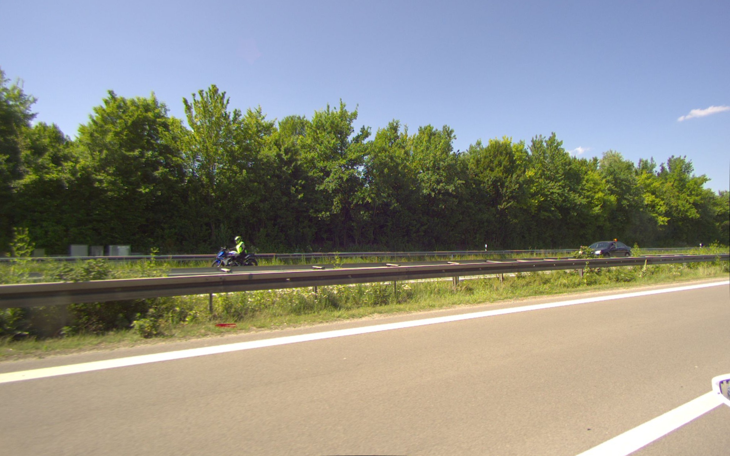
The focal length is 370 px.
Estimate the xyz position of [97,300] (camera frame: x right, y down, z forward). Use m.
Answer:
(-3.90, 0.97, 5.41)

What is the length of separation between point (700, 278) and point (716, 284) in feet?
5.56

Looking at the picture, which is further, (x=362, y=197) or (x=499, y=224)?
(x=499, y=224)

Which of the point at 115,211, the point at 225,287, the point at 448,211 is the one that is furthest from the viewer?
the point at 448,211

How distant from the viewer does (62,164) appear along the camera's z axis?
74.9 feet

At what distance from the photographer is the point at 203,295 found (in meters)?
6.46

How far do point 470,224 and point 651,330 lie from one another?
34.4m

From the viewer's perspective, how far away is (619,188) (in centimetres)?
5443

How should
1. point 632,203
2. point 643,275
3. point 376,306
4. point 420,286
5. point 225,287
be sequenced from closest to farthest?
point 225,287 → point 376,306 → point 420,286 → point 643,275 → point 632,203

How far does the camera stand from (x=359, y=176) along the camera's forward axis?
103 ft

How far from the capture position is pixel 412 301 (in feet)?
26.6

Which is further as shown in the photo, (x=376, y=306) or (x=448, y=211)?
(x=448, y=211)

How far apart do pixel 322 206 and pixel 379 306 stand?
77.7ft

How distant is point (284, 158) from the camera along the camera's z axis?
2994 centimetres

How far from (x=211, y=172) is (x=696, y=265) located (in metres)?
28.3

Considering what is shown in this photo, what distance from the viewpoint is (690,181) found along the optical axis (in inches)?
2481

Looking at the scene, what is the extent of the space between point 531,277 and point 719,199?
89905 millimetres

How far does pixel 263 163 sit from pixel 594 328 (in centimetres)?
2594

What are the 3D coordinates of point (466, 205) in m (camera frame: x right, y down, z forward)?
(10.51, -2.58, 39.88)

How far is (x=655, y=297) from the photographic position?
8.96 meters

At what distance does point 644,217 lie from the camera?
60.8 m

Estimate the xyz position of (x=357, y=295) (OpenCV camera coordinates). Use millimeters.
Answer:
(-213, 1370, 8187)

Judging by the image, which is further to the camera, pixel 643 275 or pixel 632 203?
pixel 632 203
